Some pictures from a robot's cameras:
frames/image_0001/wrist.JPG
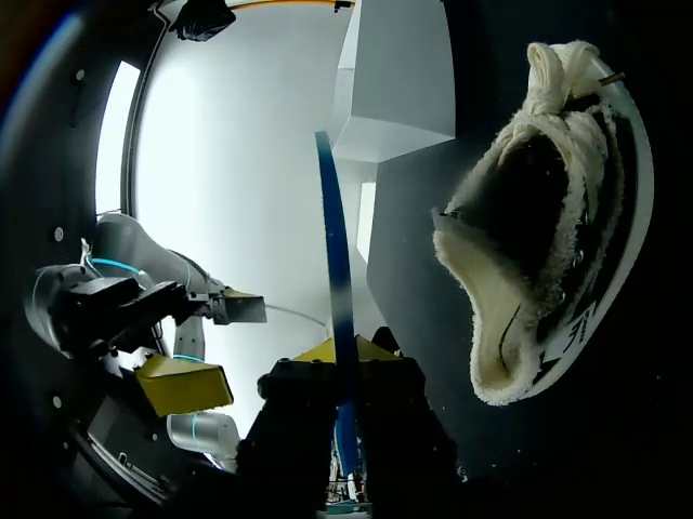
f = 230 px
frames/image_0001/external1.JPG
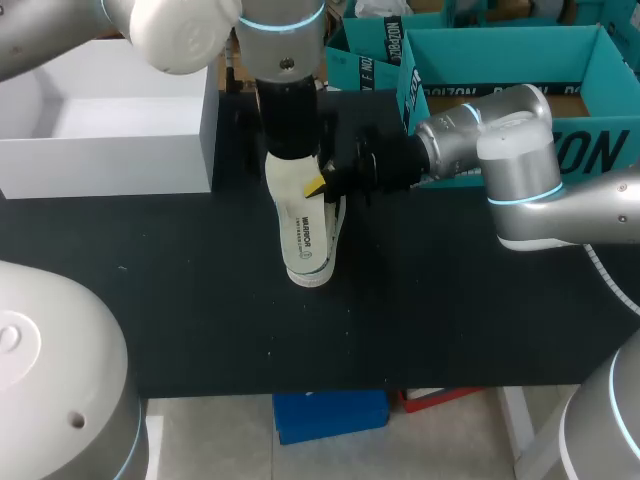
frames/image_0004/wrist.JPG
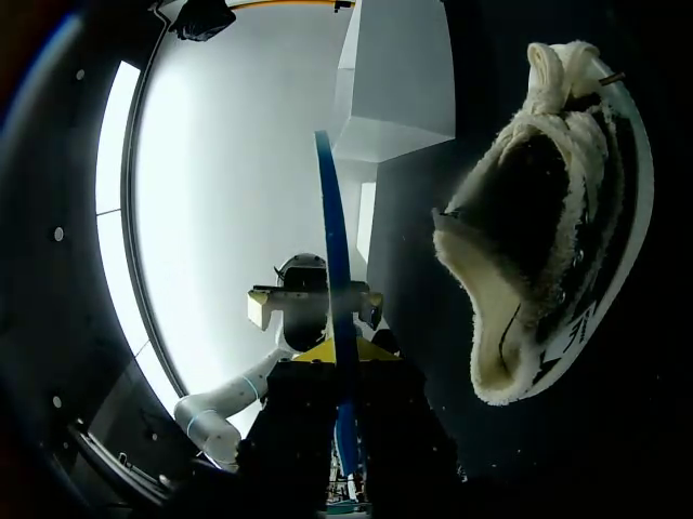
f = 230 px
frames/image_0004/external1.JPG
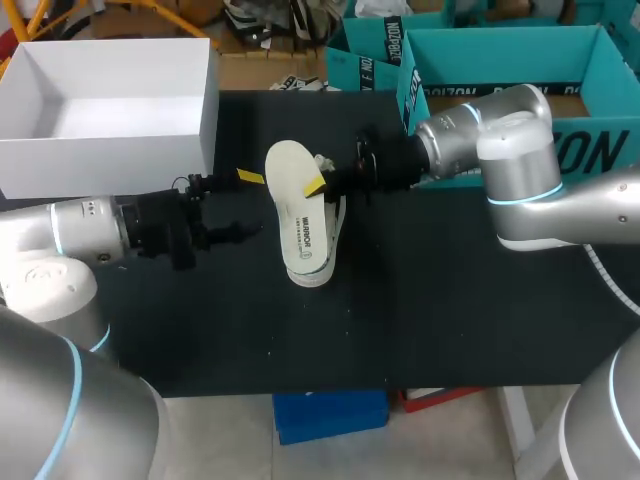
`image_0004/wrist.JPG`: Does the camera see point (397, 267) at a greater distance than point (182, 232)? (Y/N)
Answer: N.
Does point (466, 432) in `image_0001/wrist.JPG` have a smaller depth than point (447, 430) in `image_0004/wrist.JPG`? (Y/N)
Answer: Y.
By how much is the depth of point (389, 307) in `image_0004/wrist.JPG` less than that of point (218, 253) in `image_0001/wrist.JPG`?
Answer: 96 cm.
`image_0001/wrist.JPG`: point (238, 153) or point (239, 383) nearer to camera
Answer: Point (238, 153).
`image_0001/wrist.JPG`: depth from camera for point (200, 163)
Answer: 124 cm.
